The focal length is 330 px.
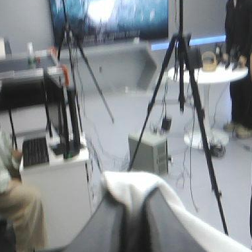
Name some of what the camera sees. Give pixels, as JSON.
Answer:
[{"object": "T-shirt", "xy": [221, 247]}]

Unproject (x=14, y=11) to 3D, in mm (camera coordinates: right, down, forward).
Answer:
(-1118, -1149, 3314)

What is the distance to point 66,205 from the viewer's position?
1919 millimetres

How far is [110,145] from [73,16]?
1430 mm

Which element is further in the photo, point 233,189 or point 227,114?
point 227,114

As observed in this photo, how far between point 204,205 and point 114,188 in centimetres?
235.4

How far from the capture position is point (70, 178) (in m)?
1.86

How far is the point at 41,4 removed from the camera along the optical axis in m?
3.35

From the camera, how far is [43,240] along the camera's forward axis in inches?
76.05

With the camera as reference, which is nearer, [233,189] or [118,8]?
[233,189]

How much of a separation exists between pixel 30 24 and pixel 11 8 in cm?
22.9

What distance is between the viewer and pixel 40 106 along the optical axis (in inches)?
76.21

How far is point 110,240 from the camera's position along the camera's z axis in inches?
3.15

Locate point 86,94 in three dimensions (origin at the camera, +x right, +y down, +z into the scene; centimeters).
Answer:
(-47.5, -38.2, 392.7)

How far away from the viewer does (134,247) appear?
0.10 m

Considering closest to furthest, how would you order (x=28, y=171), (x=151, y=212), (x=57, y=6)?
1. (x=151, y=212)
2. (x=28, y=171)
3. (x=57, y=6)

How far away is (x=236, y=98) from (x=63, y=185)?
2.09 m

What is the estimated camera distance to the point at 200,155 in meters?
2.99
